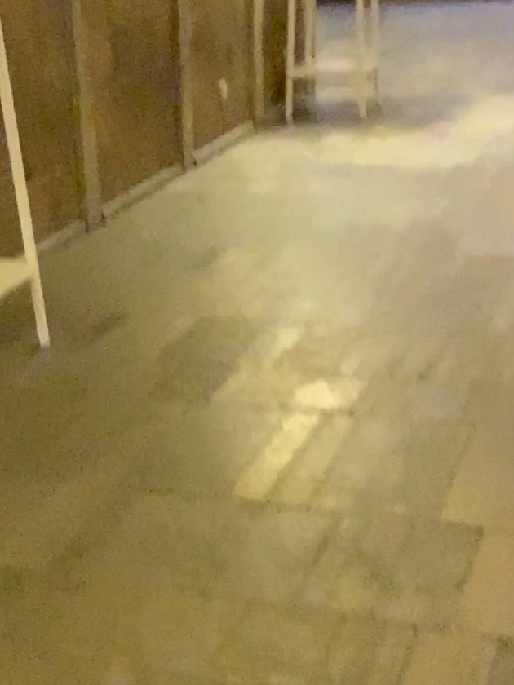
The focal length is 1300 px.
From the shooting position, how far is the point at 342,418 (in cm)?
358

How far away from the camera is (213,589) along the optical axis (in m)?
2.74

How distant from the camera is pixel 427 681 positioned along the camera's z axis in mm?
2389

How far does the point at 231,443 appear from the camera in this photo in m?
3.47

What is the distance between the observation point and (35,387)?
3956 mm
